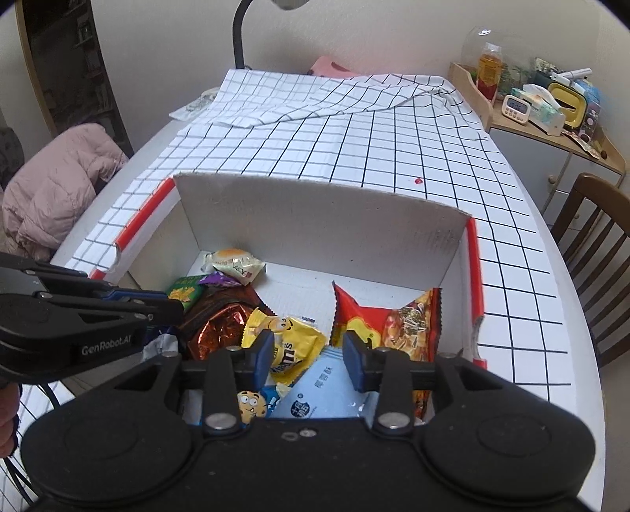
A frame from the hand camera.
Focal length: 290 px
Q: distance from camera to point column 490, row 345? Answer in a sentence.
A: Measured from the camera, point column 490, row 345 is 24.5 centimetres away.
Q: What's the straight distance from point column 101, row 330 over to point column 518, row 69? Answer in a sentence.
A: Measured in 3D, the distance from point column 101, row 330 to point column 518, row 69 is 108.4 centimetres.
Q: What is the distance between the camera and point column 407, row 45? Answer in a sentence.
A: Seen from the camera, point column 407, row 45 lies at a depth of 67.2 centimetres.
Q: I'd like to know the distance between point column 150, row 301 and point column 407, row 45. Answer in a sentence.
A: The 3D distance between point column 150, row 301 and point column 407, row 45 comes to 95.2 centimetres.
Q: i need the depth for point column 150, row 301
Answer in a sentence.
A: From where the picture was taken, point column 150, row 301 is about 17.2 centimetres away.
